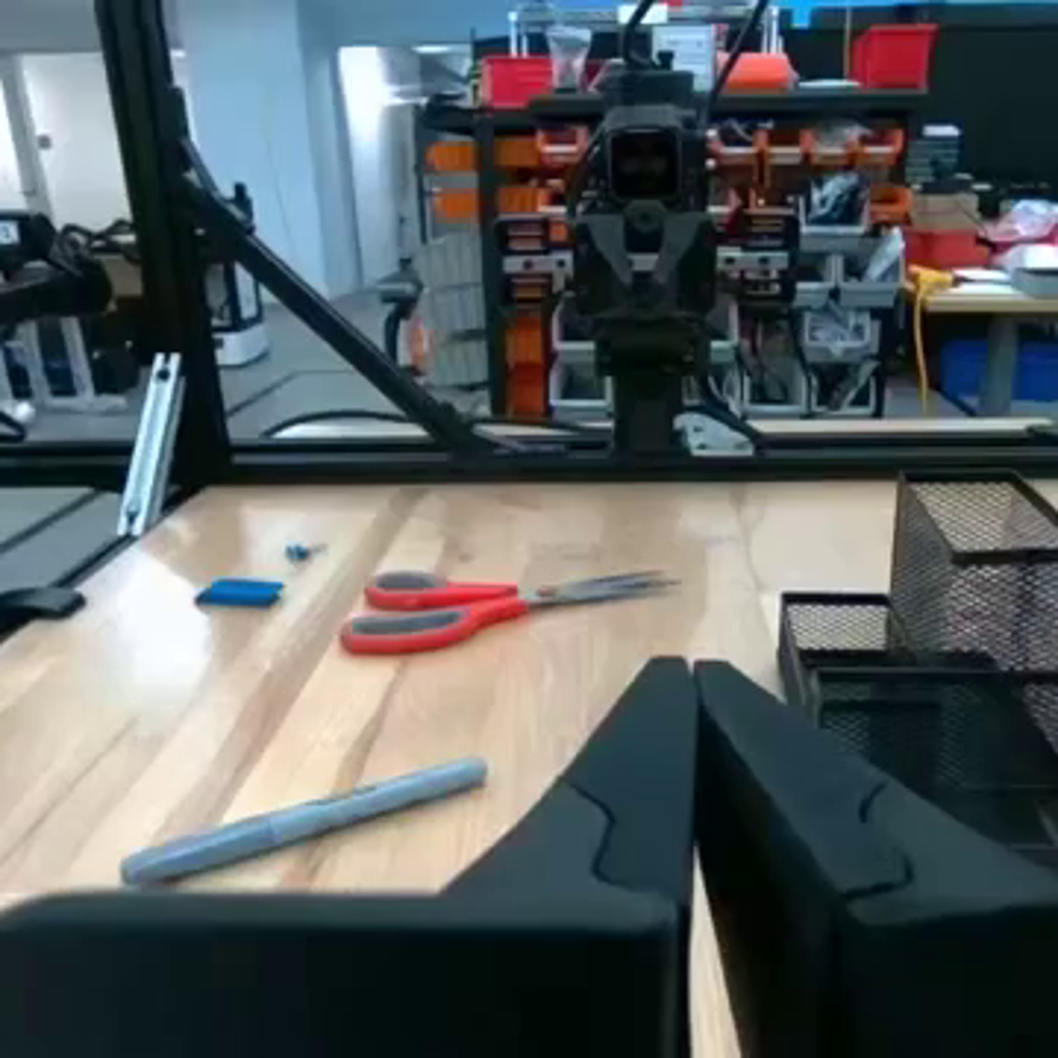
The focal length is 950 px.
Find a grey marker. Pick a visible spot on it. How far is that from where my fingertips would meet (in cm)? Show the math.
Where the fingertips would meet: at (685, 695), depth ≈ 10.9 cm
Grey marker: at (251, 836), depth ≈ 34.8 cm
Forward = object depth − fingertip depth = 34.8 − 10.9 = 23.9 cm
Right of the fingertips ≈ -13.7 cm
Down from the fingertips ≈ 9.3 cm
Straight-line distance = √(forward² + right² + down²) = √(23.9² + (-13.7)² + 9.3²) = 29.1 cm
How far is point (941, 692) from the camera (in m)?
0.373
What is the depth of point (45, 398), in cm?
428.2
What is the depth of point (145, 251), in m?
0.691
